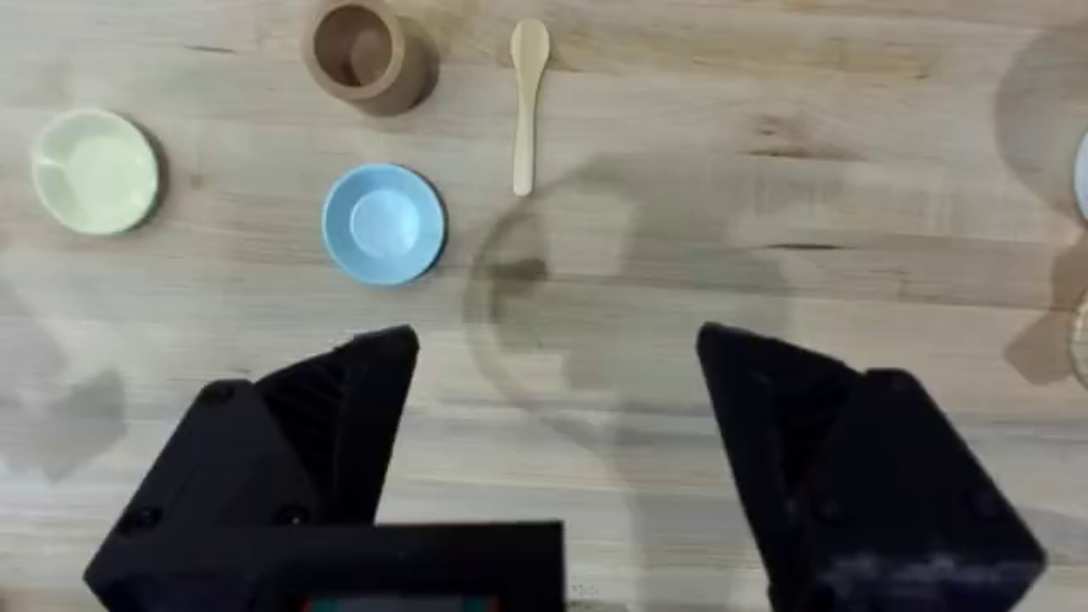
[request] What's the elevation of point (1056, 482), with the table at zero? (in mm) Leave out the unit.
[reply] 0
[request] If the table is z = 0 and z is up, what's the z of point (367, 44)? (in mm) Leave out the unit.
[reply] 17
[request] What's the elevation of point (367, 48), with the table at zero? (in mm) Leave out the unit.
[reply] 15
